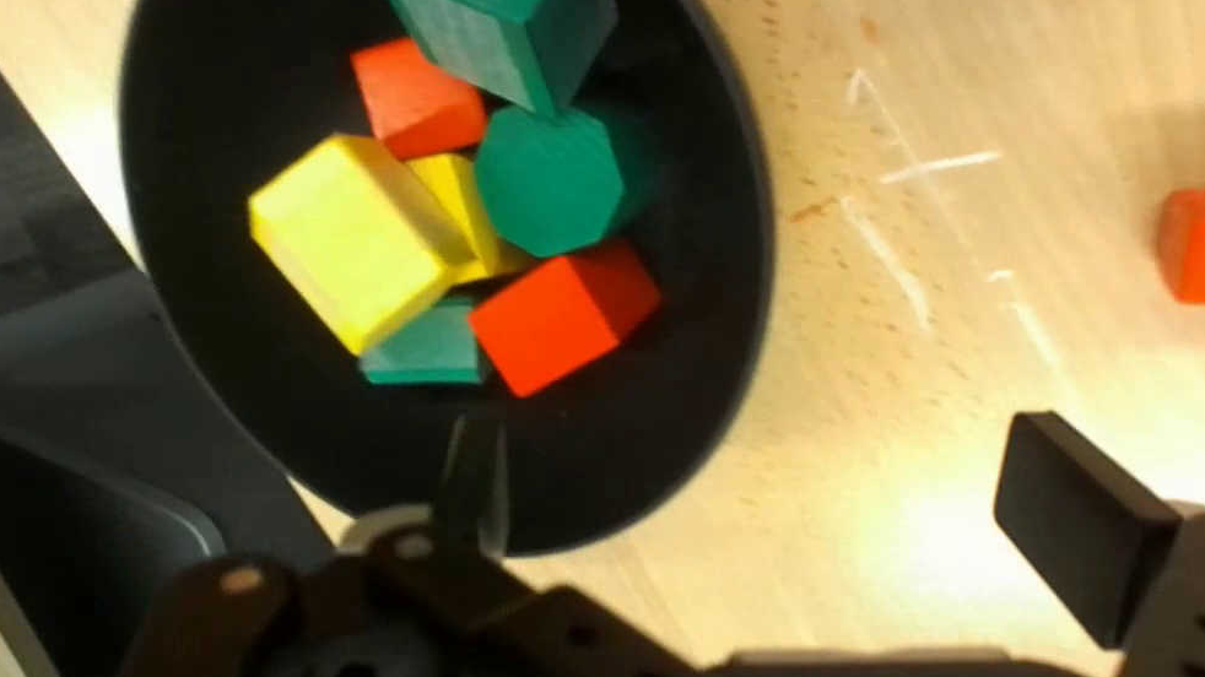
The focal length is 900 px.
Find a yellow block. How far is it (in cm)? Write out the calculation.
Position in the image: (361, 239)
Edge pixels: (299, 159), (420, 312)
Size in the image = √((420 - 299)² + (312 - 159)²) = 195 px
Real size ≈ 4.4 cm
Distance from the camera = focal length · real size / size in the image = 900 · 4.4 / 195 = 20.3 cm
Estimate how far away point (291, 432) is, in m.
0.257
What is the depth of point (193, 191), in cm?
23.8
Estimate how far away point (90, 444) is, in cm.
118.8
